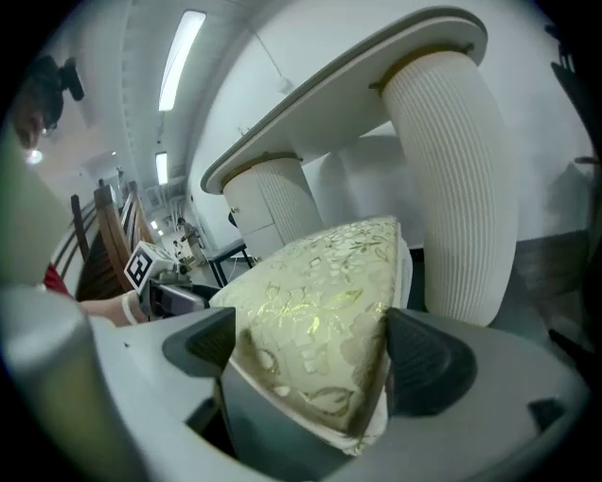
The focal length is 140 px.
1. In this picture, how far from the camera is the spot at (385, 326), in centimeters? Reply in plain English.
From the viewpoint of this photo, the spot at (385, 326) is 8.4 centimeters away.
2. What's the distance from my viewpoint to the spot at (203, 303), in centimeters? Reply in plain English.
The spot at (203, 303) sits 14.6 centimeters from the camera.
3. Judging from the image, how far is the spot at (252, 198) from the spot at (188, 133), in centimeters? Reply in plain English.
Measured in 3D, the distance from the spot at (252, 198) to the spot at (188, 133) is 300.1 centimeters.
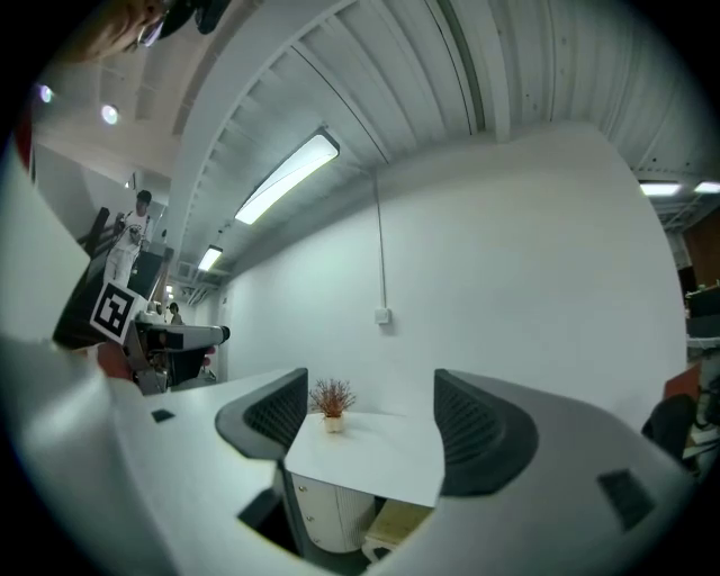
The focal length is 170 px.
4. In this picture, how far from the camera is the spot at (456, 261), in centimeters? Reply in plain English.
From the viewpoint of this photo, the spot at (456, 261) is 84.5 centimeters away.
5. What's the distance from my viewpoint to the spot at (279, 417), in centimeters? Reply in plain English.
The spot at (279, 417) sits 6.0 centimeters from the camera.
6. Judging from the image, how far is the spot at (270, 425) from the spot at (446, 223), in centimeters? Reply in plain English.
Measured in 3D, the distance from the spot at (270, 425) to the spot at (446, 223) is 108.6 centimeters.
